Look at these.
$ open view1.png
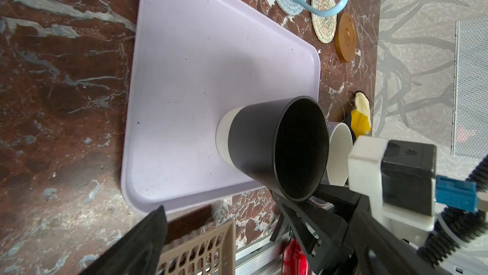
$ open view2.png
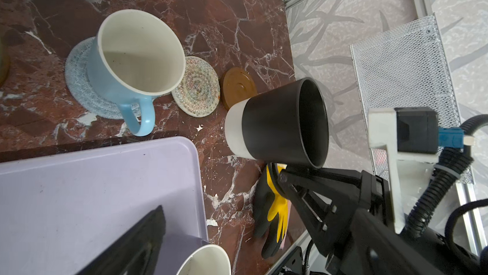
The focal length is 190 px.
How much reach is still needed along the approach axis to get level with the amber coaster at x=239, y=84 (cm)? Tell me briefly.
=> Something like 36.2 cm.
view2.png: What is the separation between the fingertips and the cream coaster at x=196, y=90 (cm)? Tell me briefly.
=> approx 29.9 cm
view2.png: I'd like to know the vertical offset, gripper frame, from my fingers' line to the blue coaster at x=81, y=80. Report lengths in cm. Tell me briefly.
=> I'd say 1.1 cm up.
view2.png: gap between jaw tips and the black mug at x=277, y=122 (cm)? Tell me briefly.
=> Around 10.1 cm, I'd say.
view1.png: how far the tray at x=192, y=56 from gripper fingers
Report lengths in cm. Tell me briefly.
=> I estimate 16.8 cm.
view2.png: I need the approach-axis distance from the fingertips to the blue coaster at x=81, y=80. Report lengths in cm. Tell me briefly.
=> 16.7 cm or so.
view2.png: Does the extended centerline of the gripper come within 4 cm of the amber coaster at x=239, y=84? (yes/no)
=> No
